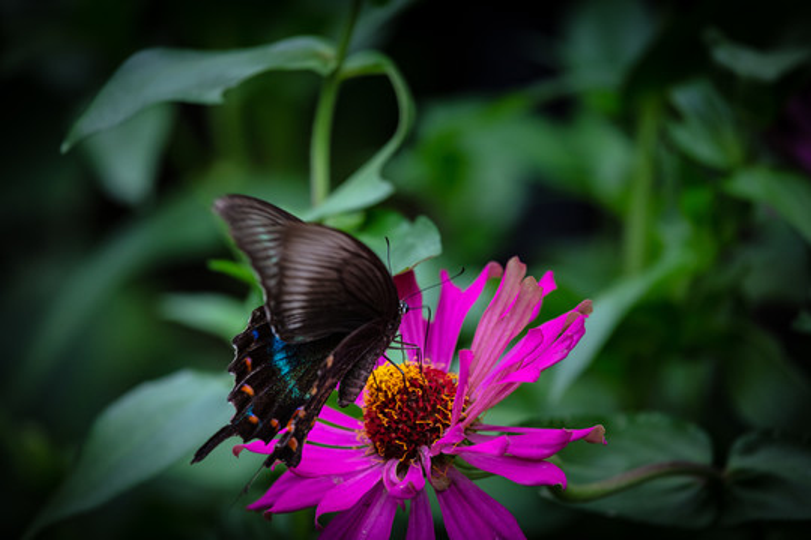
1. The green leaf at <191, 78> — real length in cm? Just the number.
7.8
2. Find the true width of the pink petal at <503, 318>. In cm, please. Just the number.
1.0
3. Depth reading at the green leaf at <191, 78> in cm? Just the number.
29.5
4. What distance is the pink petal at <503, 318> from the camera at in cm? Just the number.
25.6
